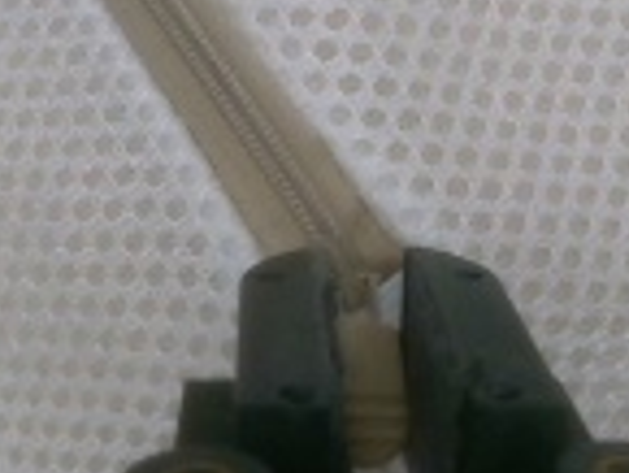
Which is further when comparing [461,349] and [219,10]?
[219,10]

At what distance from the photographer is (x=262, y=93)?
13.0 centimetres

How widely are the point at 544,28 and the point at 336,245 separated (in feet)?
0.14

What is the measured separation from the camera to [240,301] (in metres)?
0.09

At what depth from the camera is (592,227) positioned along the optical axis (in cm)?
12.5

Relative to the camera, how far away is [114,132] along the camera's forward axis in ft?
0.43

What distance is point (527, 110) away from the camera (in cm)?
12.9

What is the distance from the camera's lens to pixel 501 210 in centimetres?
12.5

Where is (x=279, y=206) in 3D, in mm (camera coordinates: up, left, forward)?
(4, 5, 123)

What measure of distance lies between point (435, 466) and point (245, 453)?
19mm

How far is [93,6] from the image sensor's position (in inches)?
5.57

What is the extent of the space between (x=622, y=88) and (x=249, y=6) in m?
0.05

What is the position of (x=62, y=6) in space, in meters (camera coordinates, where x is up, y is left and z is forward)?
(0.035, 0.038, 0.142)

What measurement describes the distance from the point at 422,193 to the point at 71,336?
51mm

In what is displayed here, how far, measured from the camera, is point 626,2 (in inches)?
5.29

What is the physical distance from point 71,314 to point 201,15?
0.154 feet

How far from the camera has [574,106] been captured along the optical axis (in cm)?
12.9

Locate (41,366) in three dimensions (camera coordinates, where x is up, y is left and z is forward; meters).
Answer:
(-0.018, 0.037, 0.126)

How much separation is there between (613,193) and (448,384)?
0.06 metres
